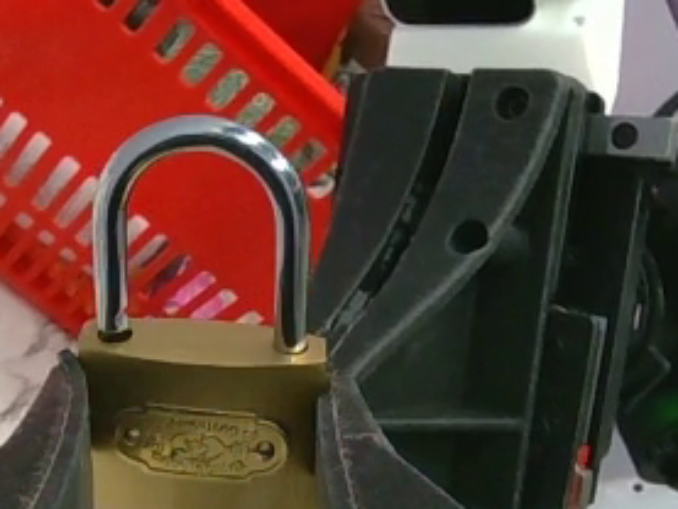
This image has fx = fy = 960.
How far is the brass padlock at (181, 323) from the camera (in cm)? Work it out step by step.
Real size: about 3.2 cm
Endpoints: (89, 323), (304, 323)
Size in the image = 304 - 89 = 215 px
Depth = focal length * real size / size in the image = 960 * 3.2 / 215 = 14.3 cm
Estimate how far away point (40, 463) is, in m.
0.105
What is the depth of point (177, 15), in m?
0.408
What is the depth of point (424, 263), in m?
0.195
